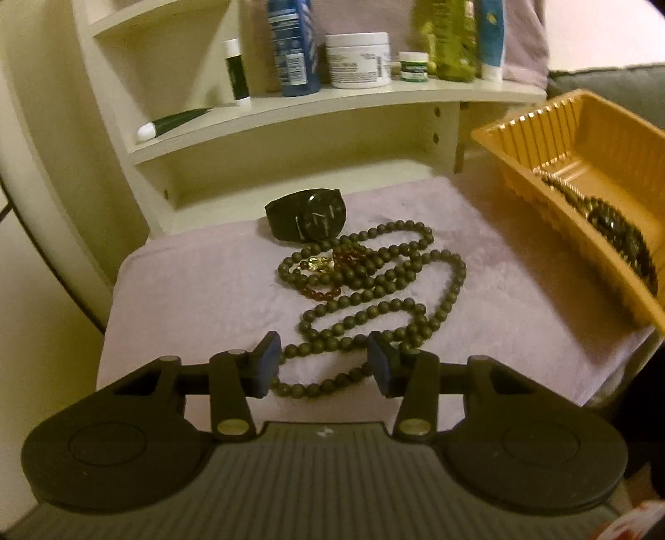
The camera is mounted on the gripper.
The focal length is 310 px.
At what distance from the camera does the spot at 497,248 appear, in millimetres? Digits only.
216

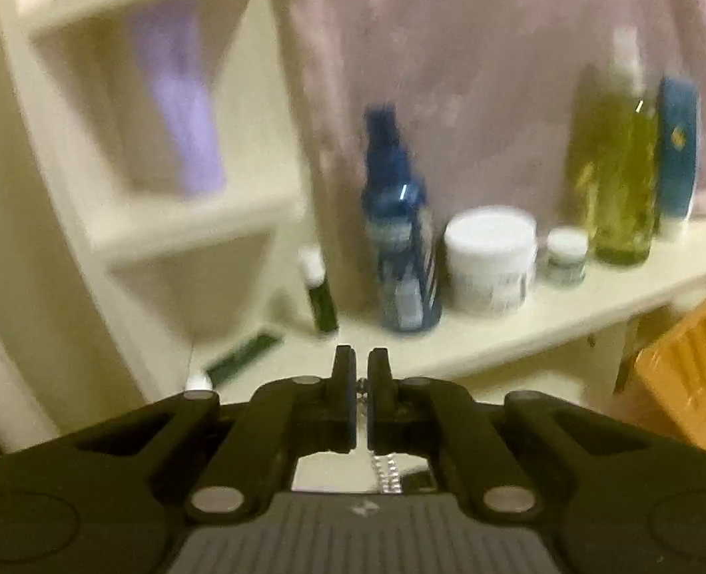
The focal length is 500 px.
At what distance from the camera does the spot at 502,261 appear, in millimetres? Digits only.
303

